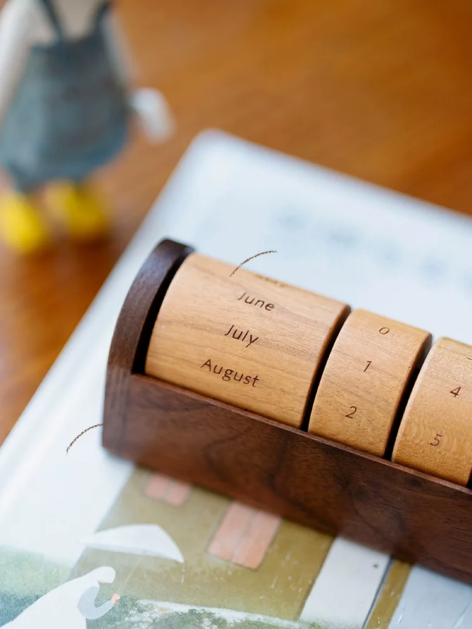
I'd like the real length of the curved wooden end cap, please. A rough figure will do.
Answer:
Looks like 49 mm.
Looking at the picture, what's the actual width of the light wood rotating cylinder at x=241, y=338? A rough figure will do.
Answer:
That'd be about 38 mm.
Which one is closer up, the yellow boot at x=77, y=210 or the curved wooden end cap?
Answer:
The curved wooden end cap, I think.
